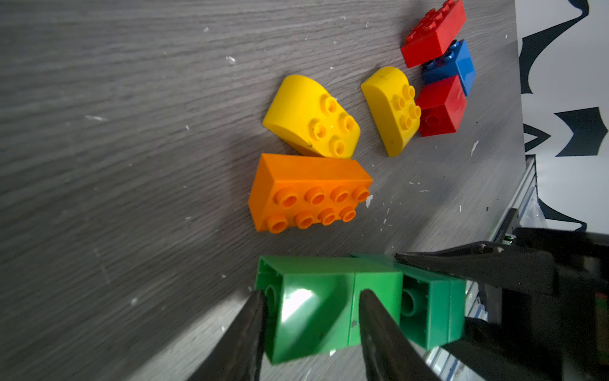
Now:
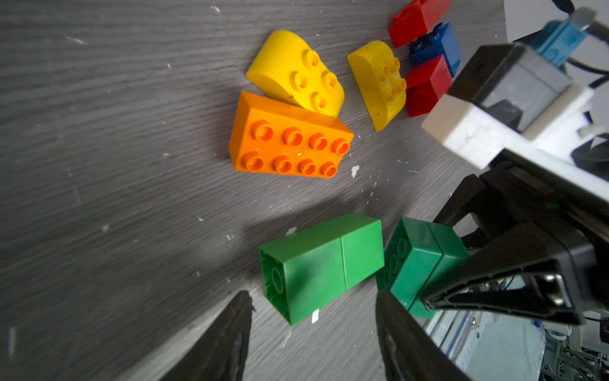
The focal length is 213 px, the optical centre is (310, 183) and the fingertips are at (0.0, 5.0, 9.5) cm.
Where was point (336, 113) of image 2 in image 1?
[352, 153]
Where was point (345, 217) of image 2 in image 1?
[361, 258]
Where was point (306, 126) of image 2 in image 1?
[327, 183]
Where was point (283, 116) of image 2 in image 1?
[305, 180]
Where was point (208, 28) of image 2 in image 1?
[224, 81]
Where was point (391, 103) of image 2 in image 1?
[406, 132]
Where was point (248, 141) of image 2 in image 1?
[271, 208]
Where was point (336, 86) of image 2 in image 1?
[353, 128]
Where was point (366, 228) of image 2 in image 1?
[384, 274]
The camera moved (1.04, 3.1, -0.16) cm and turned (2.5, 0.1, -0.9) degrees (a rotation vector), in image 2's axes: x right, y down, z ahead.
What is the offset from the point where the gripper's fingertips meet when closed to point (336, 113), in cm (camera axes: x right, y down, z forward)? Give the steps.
Match in image 1: (352, 153)
Lens distortion: small
With the camera's turn undone = (352, 153) rotated by (-2.5, -0.1, 0.9) degrees = (352, 163)
Parallax in y = 163 - 113 = 50 px
Pixels from centre = 163 - 183 = -20 px
Depth = (focal length · move down - pixels from centre · move ahead) / parallax = (213 · 3.1 - (-20) · (-0.16)) / 50 = (660.3 - 3.2) / 50 = 657.1 / 50 = 13.1 cm
Right of the camera ≈ 1.6 cm
Down from the camera ≈ -4.0 cm
From the fingertips = (right, down, depth) - fingertips = (1.6, -4.0, 13.1) - (0.0, 5.0, 9.5) = (1.6, -9.0, 3.6) cm
Between the fingers? no
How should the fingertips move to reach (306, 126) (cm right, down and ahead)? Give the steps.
Match in image 1: (327, 183)
Lens distortion: small
With the camera's turn undone = (327, 183) rotated by (-2.5, -0.1, 0.9) degrees = (327, 193)
Parallax in y = 193 - 126 = 67 px
Pixels from centre = 193 - 183 = 10 px
Depth = (focal length · move down - pixels from centre · move ahead) / parallax = (213 · 3.1 - 10 · (-0.16)) / 67 = (660.3 - (-1.6)) / 67 = 661.9 / 67 = 9.9 cm
Right of the camera ≈ -0.1 cm
Down from the camera ≈ -2.5 cm
From the fingertips = (right, down, depth) - fingertips = (-0.1, -2.5, 9.9) - (0.0, 5.0, 9.5) = (-0.1, -7.5, 0.4) cm
Between the fingers? no
